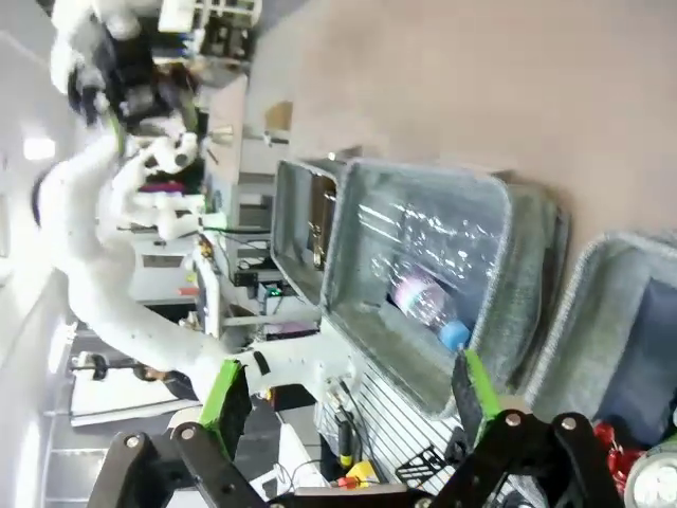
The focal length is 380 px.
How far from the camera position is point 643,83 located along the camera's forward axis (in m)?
0.225

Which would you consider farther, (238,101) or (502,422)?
(238,101)

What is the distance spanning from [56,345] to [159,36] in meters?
3.911

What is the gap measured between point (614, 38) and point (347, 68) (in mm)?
507

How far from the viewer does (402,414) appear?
0.770m

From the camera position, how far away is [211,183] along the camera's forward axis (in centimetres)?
245.6

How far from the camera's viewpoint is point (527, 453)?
0.276 ft

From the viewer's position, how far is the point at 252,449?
3.062 meters

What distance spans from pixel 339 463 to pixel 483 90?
967mm

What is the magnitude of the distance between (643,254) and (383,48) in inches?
19.67

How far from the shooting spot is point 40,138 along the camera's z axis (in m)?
2.979

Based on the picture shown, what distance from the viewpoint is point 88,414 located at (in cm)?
285.2

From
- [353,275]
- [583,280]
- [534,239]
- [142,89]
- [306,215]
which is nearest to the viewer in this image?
[583,280]

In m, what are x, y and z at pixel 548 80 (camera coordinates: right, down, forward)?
(0.210, -0.182, 0.315)

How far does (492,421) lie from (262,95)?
4.190 meters

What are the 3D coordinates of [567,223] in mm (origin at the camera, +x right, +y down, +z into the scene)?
(210, -35, 309)

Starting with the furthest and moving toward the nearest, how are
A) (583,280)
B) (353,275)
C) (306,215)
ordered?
1. (306,215)
2. (353,275)
3. (583,280)

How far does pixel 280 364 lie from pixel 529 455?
0.819 metres

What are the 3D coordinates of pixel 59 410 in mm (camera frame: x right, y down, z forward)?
(-2684, 1425, 2782)

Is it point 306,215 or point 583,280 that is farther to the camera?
point 306,215

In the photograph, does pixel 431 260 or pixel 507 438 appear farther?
pixel 431 260

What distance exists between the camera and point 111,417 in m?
2.942

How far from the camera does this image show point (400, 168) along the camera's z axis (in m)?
0.412
